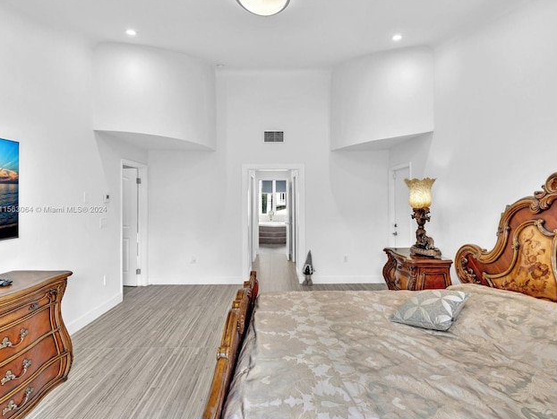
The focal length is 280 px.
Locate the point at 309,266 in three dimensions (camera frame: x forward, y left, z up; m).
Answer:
(4.68, -0.51, -0.94)

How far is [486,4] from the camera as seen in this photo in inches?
104

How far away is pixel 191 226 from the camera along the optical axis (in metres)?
4.81

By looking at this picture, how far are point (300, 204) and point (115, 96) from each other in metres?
3.03

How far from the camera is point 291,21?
303 centimetres

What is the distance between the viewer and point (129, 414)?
188 cm

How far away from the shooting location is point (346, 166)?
4790 mm

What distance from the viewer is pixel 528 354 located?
54.0 inches

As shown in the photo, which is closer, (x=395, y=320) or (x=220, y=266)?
(x=395, y=320)

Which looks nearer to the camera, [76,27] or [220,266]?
[76,27]

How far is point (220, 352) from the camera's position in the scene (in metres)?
1.15

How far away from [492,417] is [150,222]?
4821mm

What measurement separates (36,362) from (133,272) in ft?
9.27

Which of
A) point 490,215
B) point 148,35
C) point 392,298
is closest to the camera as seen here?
point 392,298

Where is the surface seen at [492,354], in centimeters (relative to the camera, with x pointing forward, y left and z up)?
(141, -108, -73)

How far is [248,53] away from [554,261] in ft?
12.5

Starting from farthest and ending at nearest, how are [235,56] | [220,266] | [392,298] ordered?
[220,266], [235,56], [392,298]

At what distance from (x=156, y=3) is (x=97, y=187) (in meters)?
2.19

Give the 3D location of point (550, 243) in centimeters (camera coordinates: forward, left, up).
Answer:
(182, -175, -22)

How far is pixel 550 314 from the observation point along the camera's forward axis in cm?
151

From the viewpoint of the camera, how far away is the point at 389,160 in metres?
4.74

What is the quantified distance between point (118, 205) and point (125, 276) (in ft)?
4.73

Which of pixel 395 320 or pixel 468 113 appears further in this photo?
pixel 468 113
